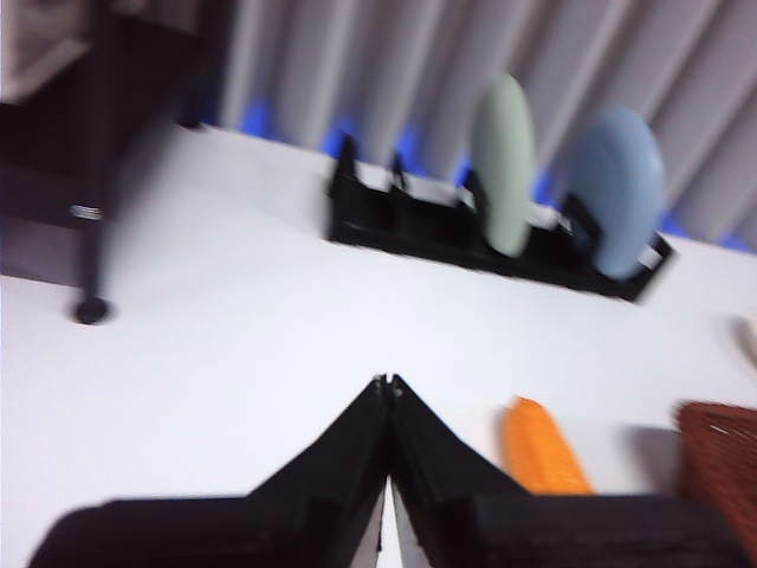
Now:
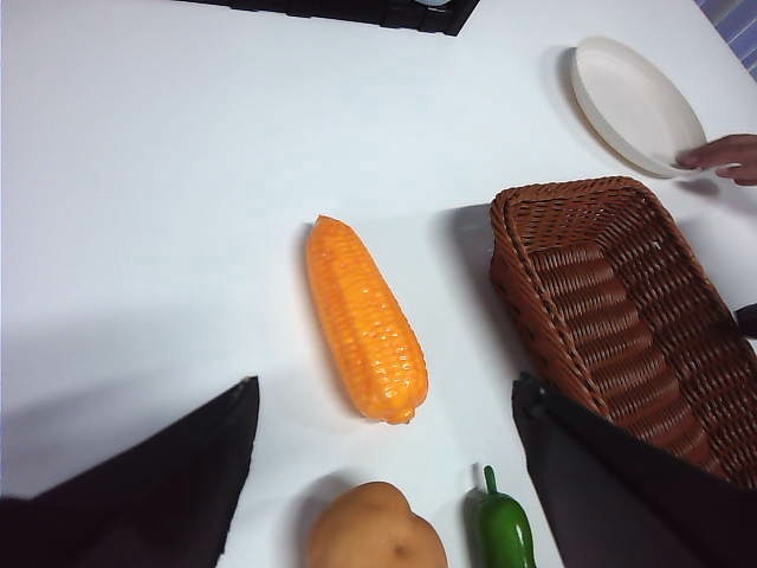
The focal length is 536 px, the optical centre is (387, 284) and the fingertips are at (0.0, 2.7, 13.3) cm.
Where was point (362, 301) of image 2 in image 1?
[552, 456]
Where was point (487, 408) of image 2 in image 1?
out of view
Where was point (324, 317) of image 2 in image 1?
[517, 465]
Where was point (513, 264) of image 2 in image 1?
[703, 471]
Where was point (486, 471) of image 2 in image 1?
out of view
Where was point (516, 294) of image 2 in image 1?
[706, 499]
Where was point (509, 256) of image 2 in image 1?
[698, 462]
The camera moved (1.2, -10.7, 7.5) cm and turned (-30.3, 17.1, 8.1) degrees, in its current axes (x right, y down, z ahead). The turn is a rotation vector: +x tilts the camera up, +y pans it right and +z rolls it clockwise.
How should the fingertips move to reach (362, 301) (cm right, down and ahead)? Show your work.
In image 1: (552, 456)
Lens distortion: small
Corrected for the turn = (552, 456) rotated by (30.3, -17.1, -8.1) degrees = (384, 150)
Parallax in y = 150 - 301 = -151 px
Pixels from centre = 150 - 284 = -134 px
Depth = (focal length · move down - pixels from centre · move ahead) / parallax = (536 · (-10.7) - (-134) · 7.5) / (-151) = (-5735.2 - (-1005)) / (-151) = -4730.2 / (-151) = 31.3 cm
Right of the camera = (x - centre x) · depth / focal length = (362 - 387) · 31.3 / 536 = -1.5 cm
Down from the camera = (y - centre y) · depth / focal length = (301 - 284) · 31.3 / 536 = 1.0 cm
From the fingertips = (right, down, depth) - fingertips = (-1.5, 1.0, 31.3) - (0.0, 2.7, 13.3) = (-1.5, -1.7, 18.0) cm
Between the fingers? no
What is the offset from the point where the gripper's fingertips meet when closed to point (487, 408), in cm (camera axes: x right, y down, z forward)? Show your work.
In image 1: out of view, so can't triangulate
Depth ≈ 37.1 cm
Right of the camera = (x - centre x) · depth / focal length = (487 - 387) · 37.1 / 536 = 6.9 cm
Down from the camera = (y - centre y) · depth / focal length = (408 - 284) · 37.1 / 536 = 8.6 cm
From the fingertips = (right, down, depth) - fingertips = (6.9, 8.6, 37.1) - (0.0, 2.7, 13.3) = (6.9, 5.9, 23.8) cm
Between the fingers? no
